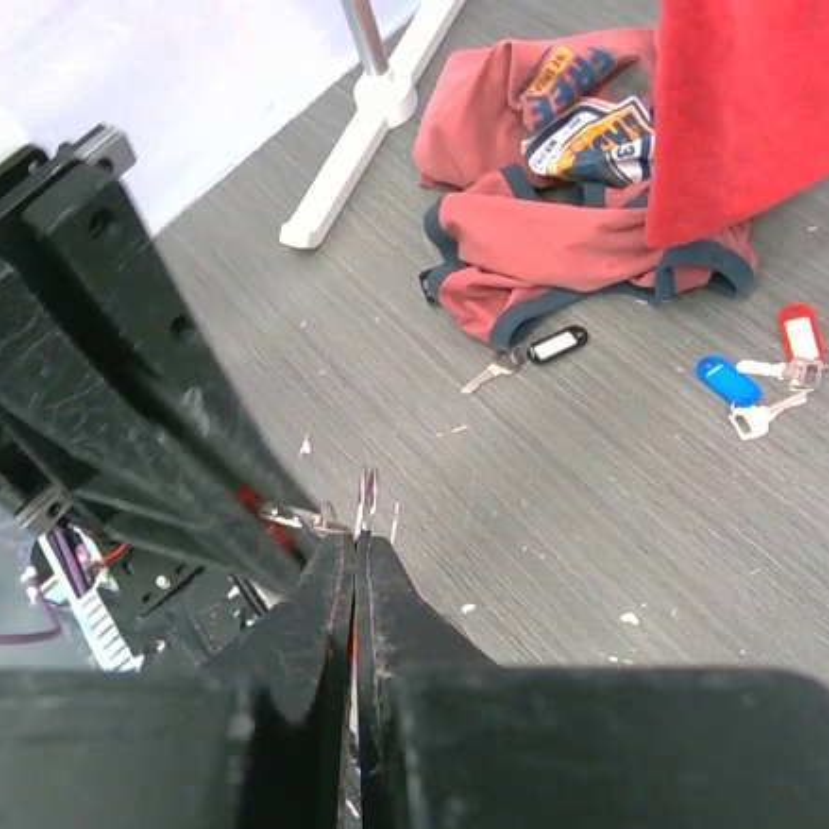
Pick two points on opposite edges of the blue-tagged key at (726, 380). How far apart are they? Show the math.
Physical size ≈ 4.8 cm
Edges: (702, 361), (756, 404)
Size in the image = √((756 − 702)² + (404 − 361)²) = 69 px
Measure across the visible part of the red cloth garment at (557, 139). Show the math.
Physical size ≈ 19.3 cm
Edges: (534, 42), (593, 291)
Size in the image = √((593 − 534)² + (291 − 42)²) = 256 px
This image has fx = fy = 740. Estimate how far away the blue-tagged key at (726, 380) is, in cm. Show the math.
Depth = focal length × physical size / size in the image = 740 × 4.8 / 69 = 51.5 cm
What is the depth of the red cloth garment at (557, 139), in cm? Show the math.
Depth = focal length × physical size / size in the image = 740 × 19.3 / 256 = 55.8 cm
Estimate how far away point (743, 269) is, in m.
0.506
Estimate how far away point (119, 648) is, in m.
0.588
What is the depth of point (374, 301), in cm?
64.1
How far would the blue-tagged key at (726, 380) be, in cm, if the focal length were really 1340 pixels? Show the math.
Depth = focal length × physical size / size in the image = 1340 × 4.8 / 69 = 93.2 cm
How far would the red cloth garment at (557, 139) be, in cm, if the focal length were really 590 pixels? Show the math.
Depth = focal length × physical size / size in the image = 590 × 19.3 / 256 = 44.5 cm
